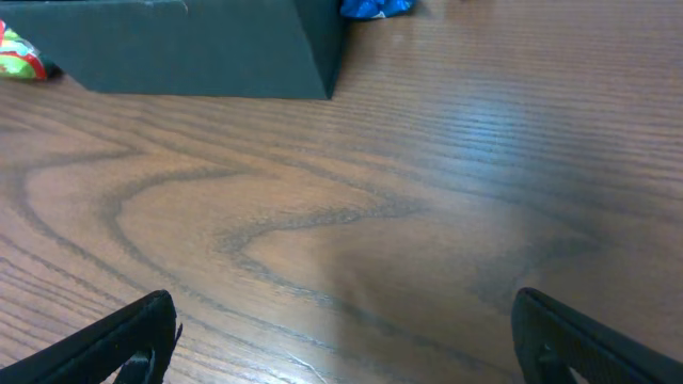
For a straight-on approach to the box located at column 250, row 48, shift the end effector 50 mm to the left and 63 mm up.
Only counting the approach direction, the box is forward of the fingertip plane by 138 mm.
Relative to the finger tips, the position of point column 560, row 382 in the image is lower.
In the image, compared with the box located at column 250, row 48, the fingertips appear lower.
